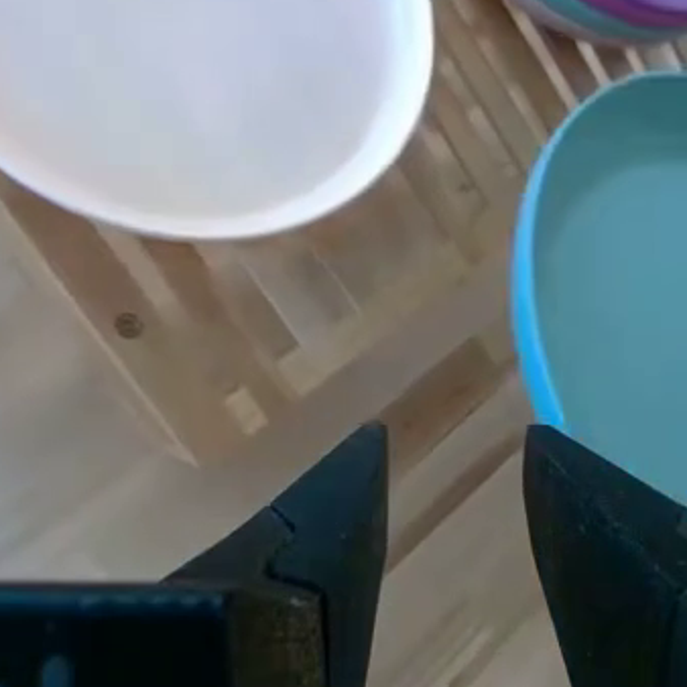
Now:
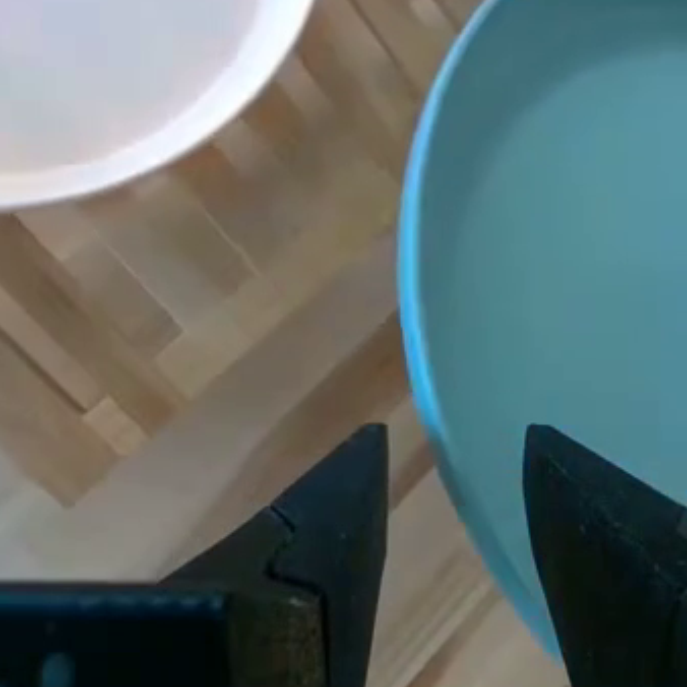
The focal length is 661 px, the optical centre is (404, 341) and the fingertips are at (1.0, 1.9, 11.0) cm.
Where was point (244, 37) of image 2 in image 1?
[367, 133]
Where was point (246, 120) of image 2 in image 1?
[363, 200]
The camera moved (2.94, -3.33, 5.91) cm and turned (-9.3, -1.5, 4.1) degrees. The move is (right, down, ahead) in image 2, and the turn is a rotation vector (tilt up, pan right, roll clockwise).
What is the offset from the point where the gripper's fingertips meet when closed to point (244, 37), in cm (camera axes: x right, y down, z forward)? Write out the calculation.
Same point in image 1: (367, 133)
Lens distortion: small
With the camera's turn undone = (367, 133) rotated by (9.3, 1.5, -4.1) degrees = (363, 11)
Parallax in x = 363 - 244 = 119 px
Pixels from centre = 363 - 404 = -41 px
Depth = (focal length · move right - pixels from centre · move ahead) / parallax = (661 · 2.94 - (-41) · 5.91) / 119 = (1943.34 - (-242.31)) / 119 = 2185.65 / 119 = 18.4 cm
Right of the camera = (x - centre x) · depth / focal length = (244 - 404) · 18.4 / 661 = -4.5 cm
Down from the camera = (y - centre y) · depth / focal length = (37 - 341) · 18.4 / 661 = -8.5 cm
From the fingertips = (right, down, depth) - fingertips = (-4.5, -8.5, 18.4) - (1.0, 1.9, 11.0) = (-5.5, -10.4, 7.4) cm
Is that point where the fingertips would close? no
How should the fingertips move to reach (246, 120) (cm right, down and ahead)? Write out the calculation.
Same point in image 1: (363, 200)
Lens distortion: small
With the camera's turn undone = (363, 200) rotated by (9.3, 1.5, -4.1) degrees = (364, 86)
Parallax in x = 364 - 246 = 118 px
Pixels from centre = 364 - 404 = -40 px
Depth = (focal length · move right - pixels from centre · move ahead) / parallax = (661 · 2.94 - (-40) · 5.91) / 118 = (1943.34 - (-236.4)) / 118 = 2179.74 / 118 = 18.5 cm
Right of the camera = (x - centre x) · depth / focal length = (246 - 404) · 18.5 / 661 = -4.4 cm
Down from the camera = (y - centre y) · depth / focal length = (120 - 341) · 18.5 / 661 = -6.2 cm
From the fingertips = (right, down, depth) - fingertips = (-4.4, -6.2, 18.5) - (1.0, 1.9, 11.0) = (-5.4, -8.1, 7.5) cm
Is that point where the fingertips would close? no
